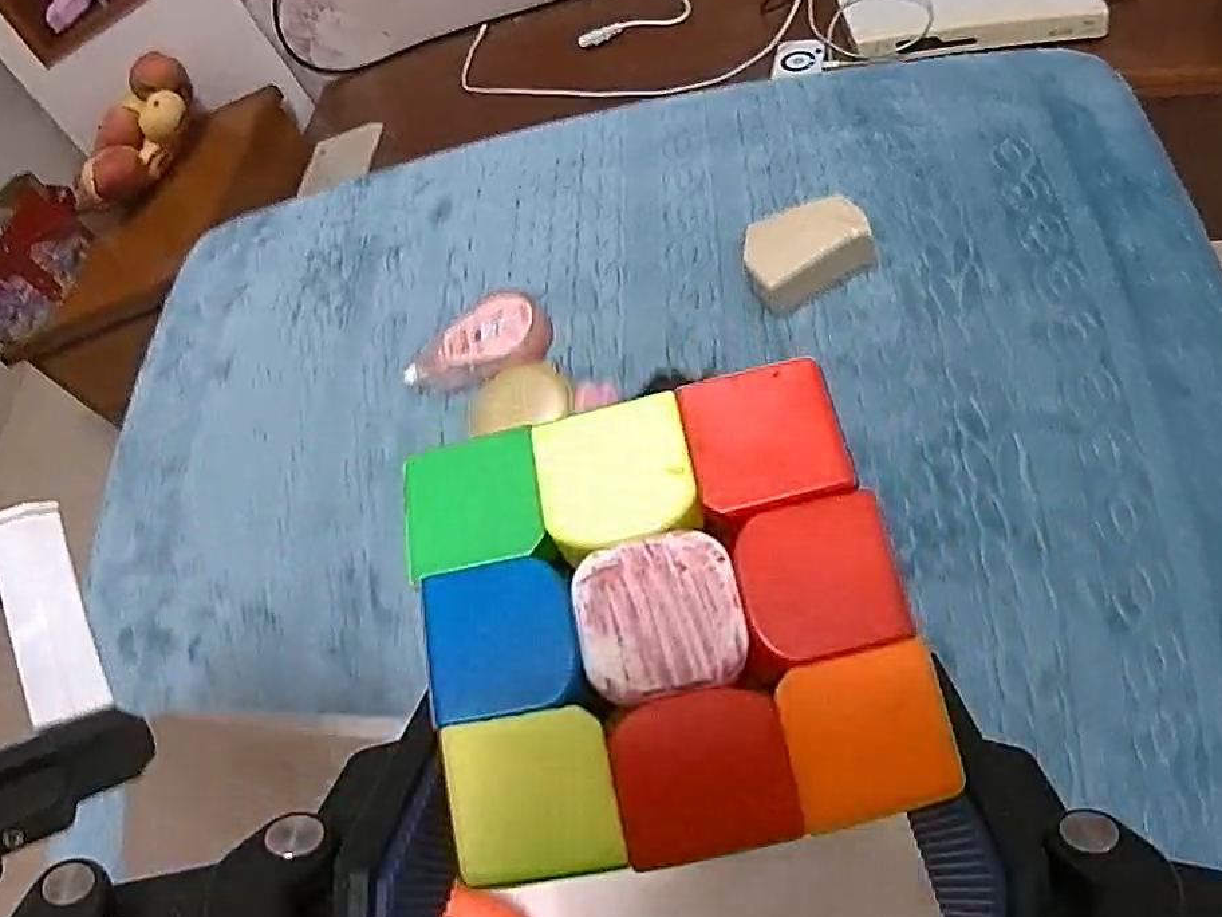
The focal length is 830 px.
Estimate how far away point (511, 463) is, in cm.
9.7
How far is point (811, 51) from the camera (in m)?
0.888
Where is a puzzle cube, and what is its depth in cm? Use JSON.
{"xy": [667, 622], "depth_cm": 8.7}
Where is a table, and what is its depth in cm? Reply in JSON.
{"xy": [1057, 475], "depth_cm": 30.8}
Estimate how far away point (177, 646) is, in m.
0.377
